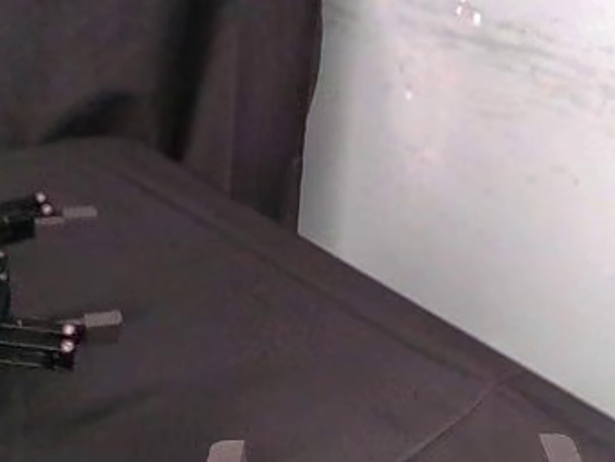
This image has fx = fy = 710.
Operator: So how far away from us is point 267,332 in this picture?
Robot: around 0.540 m
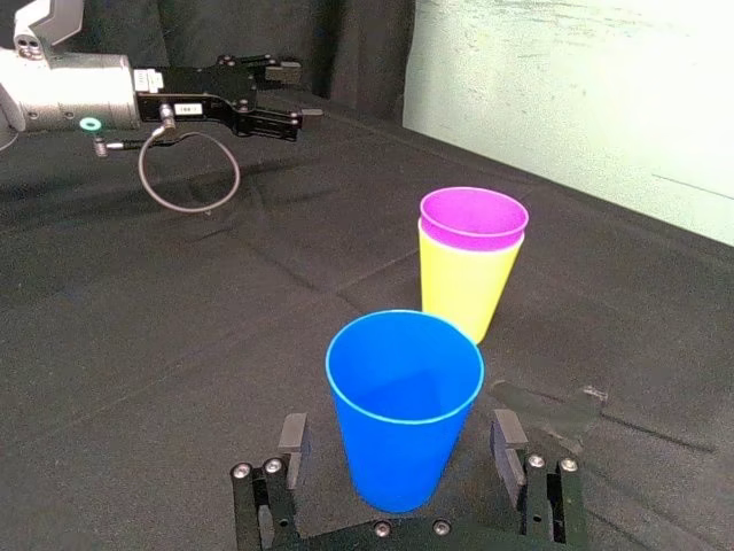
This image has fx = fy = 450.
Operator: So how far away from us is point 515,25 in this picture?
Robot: around 0.778 m
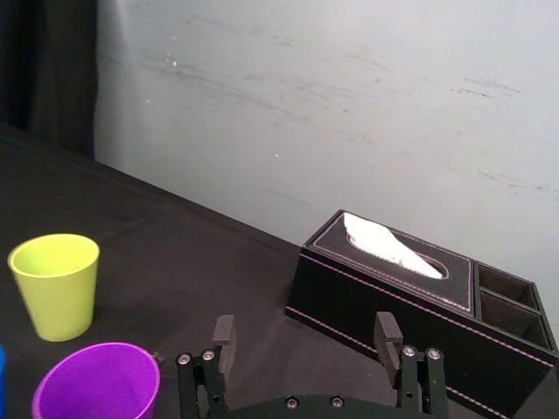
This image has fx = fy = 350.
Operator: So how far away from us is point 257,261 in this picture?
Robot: around 0.482 m
